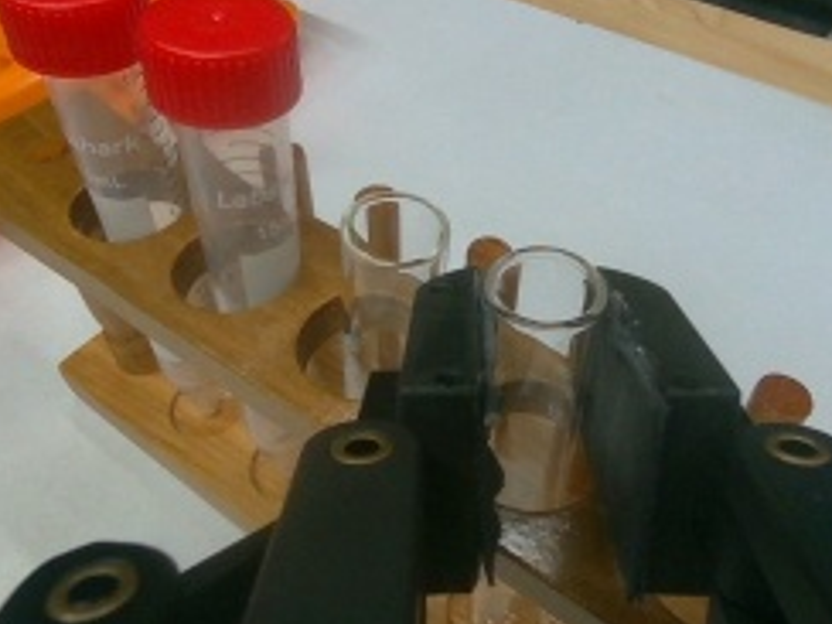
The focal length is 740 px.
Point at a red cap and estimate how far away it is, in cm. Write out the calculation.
Position in the image: (216, 32)
Edges: (146, 65), (295, 49)
Size in pixels = √((295 − 146)² + (65 − 49)²) = 150 px
Real size ≈ 1.9 cm
Depth = focal length × real size / size in pixels = 740 × 1.9 / 150 = 9.4 cm
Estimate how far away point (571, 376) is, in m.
0.085
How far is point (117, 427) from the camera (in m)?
0.203
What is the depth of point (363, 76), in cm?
32.8
